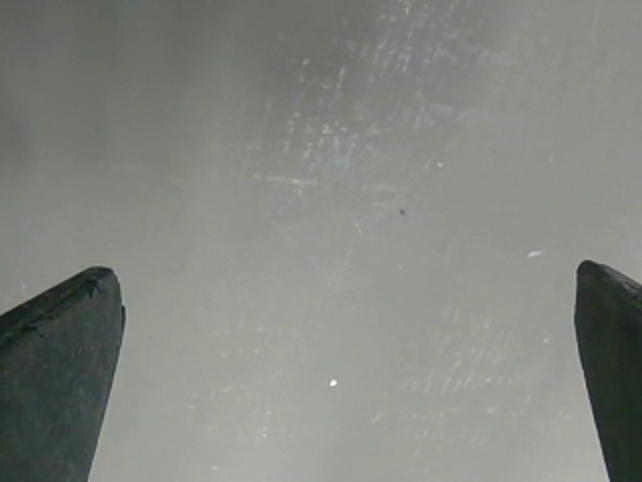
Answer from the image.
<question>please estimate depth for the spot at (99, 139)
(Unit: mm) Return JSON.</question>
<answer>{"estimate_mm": 169}</answer>
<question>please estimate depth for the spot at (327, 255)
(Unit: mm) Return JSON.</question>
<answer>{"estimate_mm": 208}</answer>
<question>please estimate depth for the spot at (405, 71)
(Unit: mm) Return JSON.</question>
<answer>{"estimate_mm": 182}</answer>
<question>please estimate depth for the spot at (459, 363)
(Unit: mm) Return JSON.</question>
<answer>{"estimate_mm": 252}</answer>
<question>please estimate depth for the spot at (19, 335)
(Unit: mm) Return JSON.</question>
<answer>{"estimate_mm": 109}</answer>
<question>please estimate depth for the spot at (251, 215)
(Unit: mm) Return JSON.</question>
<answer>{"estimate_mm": 193}</answer>
